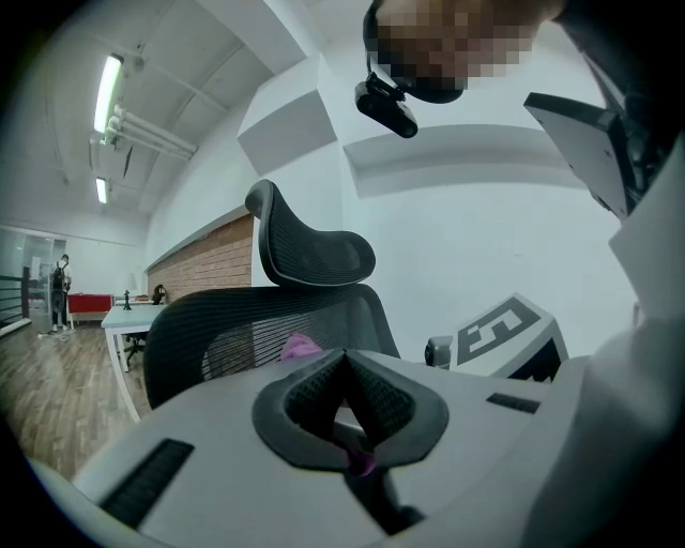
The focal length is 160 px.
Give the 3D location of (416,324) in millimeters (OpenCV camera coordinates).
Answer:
(275, 192, 518)

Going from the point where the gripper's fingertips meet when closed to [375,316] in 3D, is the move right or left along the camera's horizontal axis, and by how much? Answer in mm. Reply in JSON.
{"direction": "right", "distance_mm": 101}

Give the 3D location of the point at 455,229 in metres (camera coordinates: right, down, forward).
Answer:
(0.408, -0.144, 0.482)

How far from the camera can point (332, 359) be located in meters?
0.091

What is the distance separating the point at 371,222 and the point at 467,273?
1.292 feet

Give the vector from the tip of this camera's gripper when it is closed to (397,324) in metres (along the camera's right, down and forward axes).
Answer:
(0.204, 0.144, 0.436)

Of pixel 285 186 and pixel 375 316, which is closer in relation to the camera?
pixel 375 316

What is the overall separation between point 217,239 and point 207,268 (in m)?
0.291

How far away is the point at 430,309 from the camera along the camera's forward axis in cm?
50.2

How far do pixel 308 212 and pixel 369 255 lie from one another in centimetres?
24.8

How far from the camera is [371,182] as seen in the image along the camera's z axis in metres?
0.613

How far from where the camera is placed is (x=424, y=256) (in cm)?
52.4

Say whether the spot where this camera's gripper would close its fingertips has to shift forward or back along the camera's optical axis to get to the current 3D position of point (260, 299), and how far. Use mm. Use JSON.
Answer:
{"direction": "forward", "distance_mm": 62}

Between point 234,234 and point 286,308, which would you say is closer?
point 286,308

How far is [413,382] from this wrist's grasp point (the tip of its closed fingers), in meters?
0.055

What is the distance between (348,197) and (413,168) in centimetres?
31.6

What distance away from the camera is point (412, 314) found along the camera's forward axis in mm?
527

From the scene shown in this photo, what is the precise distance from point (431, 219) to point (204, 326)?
2.123ft

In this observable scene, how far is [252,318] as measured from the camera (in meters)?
0.154

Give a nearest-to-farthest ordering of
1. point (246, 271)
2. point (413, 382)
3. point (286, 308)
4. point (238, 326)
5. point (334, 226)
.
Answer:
point (413, 382)
point (238, 326)
point (286, 308)
point (334, 226)
point (246, 271)

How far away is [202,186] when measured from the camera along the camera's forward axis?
1072 mm

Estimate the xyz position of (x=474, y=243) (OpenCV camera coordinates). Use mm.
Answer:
(465, -93, 451)

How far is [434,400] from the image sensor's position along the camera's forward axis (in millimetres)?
48

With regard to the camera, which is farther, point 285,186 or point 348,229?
point 285,186

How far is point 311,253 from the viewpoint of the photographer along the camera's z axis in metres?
0.224

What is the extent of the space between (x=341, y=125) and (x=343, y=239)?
1.609 ft

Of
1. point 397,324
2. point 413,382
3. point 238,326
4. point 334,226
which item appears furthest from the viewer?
point 397,324
